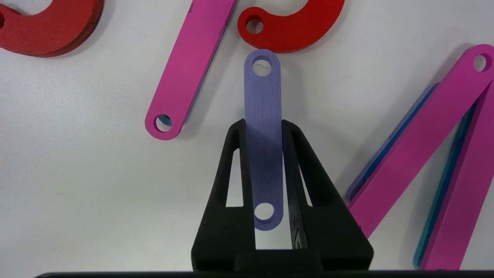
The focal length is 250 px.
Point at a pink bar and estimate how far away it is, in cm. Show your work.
Location: (210, 12)
Edges: (169, 57), (205, 73)
Size in pixels = sqrt((205 - 169)^2 + (73 - 57)^2) = 39 px
Physical size: about 2.0 cm
Depth = focal length * physical size / size in pixels = 250 * 2.0 / 39 = 12.8 cm
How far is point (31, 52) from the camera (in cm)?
13.0
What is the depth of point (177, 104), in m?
0.133
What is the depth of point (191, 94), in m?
0.133
